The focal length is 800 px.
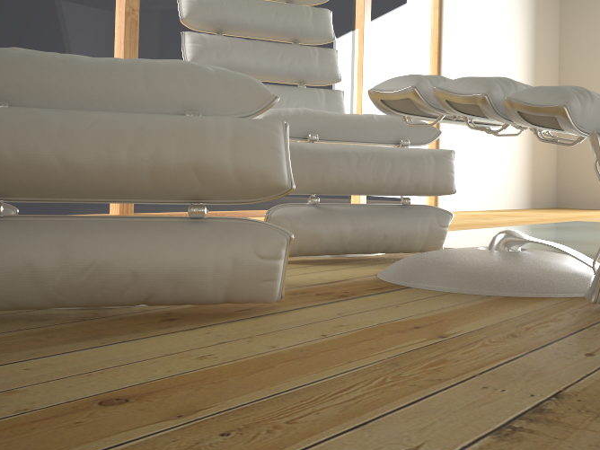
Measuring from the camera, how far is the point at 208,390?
2.61 feet

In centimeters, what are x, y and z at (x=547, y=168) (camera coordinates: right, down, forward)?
(229, -52, 721)

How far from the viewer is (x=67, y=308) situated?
1257mm

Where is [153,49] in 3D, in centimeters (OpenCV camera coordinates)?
(-68, -81, 371)

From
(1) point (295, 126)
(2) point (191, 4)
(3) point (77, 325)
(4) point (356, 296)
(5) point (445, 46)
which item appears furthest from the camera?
(5) point (445, 46)

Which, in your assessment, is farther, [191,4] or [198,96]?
[191,4]

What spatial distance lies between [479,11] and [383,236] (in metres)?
4.41

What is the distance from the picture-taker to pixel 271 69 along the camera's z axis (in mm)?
2611

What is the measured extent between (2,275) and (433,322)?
606 mm

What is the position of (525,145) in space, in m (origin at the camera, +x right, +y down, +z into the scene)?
(1.96, -0.68, 6.78)

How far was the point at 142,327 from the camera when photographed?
1.12 meters

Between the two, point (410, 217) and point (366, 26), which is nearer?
point (410, 217)

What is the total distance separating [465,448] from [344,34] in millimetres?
4459

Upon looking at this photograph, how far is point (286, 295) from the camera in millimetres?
1442

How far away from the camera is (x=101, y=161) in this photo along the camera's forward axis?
1.13 meters

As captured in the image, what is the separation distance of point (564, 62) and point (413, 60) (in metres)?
2.48

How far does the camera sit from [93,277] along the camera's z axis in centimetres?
114

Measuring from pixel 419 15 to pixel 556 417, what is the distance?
17.0ft

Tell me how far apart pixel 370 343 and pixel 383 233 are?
41.4 inches

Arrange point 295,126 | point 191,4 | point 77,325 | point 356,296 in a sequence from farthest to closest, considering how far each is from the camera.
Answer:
1. point 191,4
2. point 295,126
3. point 356,296
4. point 77,325

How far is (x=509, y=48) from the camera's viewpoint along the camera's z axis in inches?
254

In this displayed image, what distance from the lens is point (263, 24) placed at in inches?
104

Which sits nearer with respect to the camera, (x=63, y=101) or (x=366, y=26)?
(x=63, y=101)
